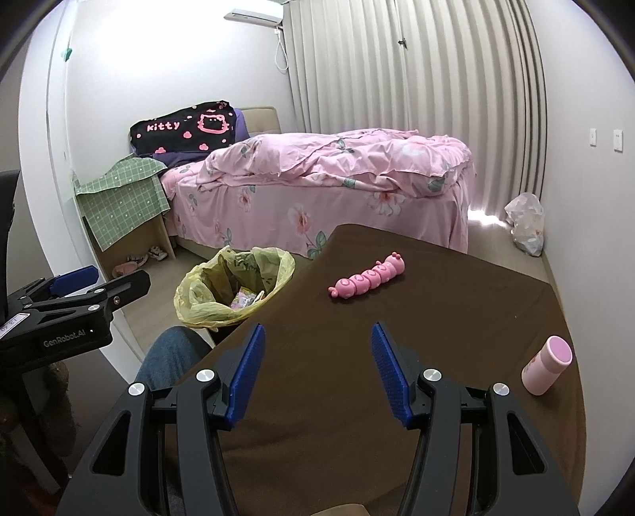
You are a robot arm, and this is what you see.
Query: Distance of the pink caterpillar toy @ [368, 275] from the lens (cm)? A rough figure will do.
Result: about 38cm
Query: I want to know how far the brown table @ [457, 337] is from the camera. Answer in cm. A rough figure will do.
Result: about 29cm
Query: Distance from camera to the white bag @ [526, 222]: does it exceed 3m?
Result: no
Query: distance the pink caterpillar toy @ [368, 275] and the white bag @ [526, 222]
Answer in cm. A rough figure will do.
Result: about 170cm
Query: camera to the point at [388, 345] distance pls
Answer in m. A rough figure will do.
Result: about 0.10m
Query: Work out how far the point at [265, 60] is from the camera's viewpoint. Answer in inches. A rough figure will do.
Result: about 81in
